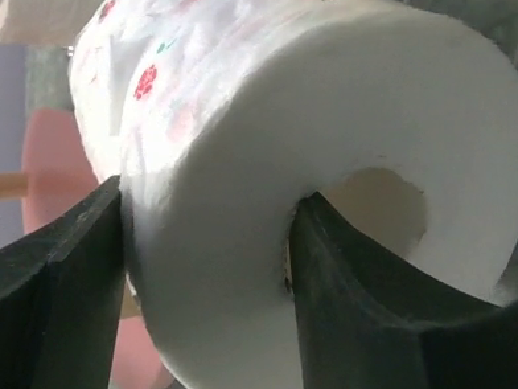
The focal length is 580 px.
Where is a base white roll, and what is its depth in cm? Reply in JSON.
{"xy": [266, 81], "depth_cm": 11.1}
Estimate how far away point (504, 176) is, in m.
0.142
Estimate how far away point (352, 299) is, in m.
0.073
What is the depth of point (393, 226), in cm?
14.2
